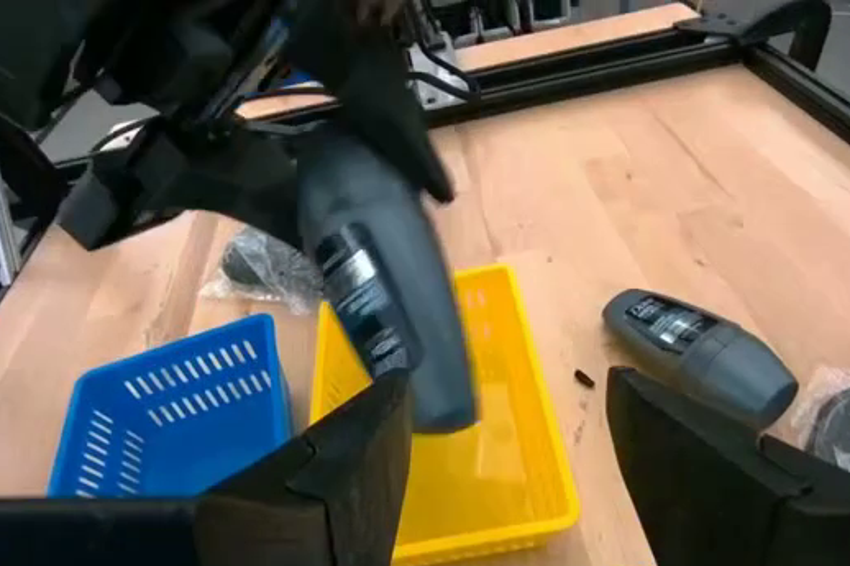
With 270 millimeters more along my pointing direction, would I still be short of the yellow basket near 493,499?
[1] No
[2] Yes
1
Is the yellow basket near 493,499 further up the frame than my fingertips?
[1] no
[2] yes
1
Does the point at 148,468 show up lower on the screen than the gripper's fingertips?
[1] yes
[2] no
1
